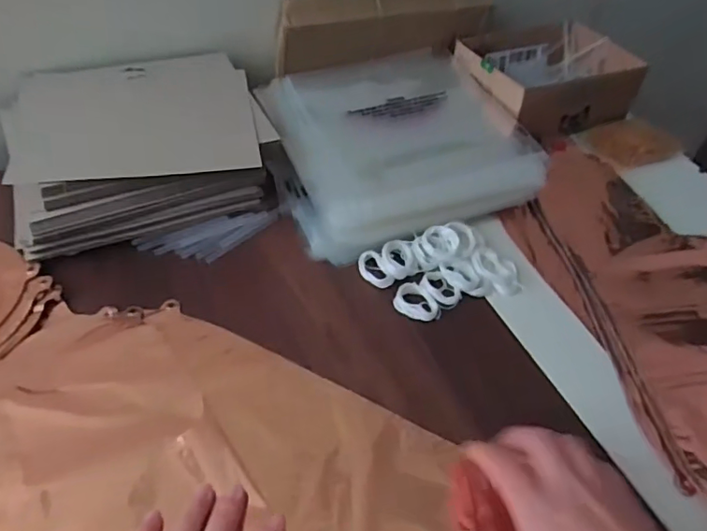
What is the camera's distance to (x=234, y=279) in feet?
1.516

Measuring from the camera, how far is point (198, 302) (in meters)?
0.441

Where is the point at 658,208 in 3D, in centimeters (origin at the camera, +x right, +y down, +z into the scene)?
(32.9, -6.2, 60.0)

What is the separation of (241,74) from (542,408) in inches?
16.19

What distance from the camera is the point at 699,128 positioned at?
113.9 centimetres

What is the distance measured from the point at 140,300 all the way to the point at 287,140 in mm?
202

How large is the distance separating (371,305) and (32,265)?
0.893 ft

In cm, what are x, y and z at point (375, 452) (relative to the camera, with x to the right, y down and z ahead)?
(1.5, 12.4, 36.8)

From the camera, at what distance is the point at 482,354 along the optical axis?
1.404ft

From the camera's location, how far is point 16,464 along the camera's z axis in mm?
345

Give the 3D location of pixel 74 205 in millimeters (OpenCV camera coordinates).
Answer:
(-222, -48, 443)

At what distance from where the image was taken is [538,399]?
15.93 inches

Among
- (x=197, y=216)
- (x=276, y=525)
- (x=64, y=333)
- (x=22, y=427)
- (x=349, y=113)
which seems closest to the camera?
(x=276, y=525)

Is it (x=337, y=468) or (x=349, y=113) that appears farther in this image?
(x=349, y=113)

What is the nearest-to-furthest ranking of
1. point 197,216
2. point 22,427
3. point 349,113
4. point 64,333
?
1. point 22,427
2. point 64,333
3. point 197,216
4. point 349,113

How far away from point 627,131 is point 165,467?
571mm

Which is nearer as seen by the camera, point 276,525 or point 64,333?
point 276,525

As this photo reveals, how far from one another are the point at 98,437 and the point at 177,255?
6.54 inches

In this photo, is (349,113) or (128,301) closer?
(128,301)

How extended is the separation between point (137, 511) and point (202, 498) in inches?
1.52

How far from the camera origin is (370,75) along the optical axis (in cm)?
60.4

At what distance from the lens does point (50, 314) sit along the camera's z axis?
420 mm

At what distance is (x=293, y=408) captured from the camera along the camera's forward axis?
0.387m
